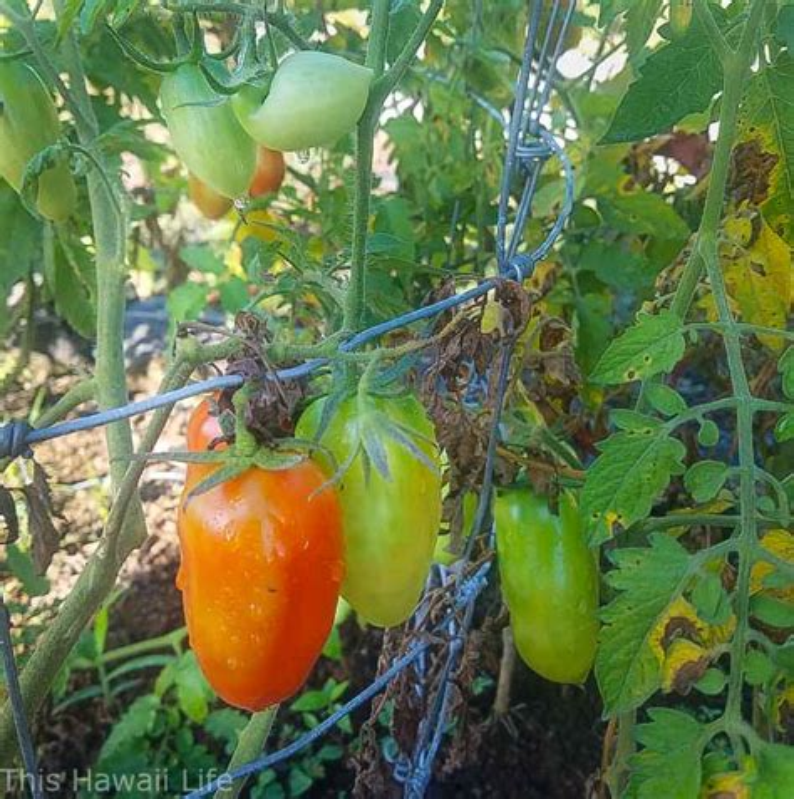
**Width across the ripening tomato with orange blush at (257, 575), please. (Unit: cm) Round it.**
5 cm.

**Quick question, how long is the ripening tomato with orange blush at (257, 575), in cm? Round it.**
9 cm.

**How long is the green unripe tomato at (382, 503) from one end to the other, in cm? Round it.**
7 cm.

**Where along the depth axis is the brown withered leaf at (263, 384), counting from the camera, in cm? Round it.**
45 cm.

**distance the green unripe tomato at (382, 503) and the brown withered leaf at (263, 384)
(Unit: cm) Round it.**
5 cm.

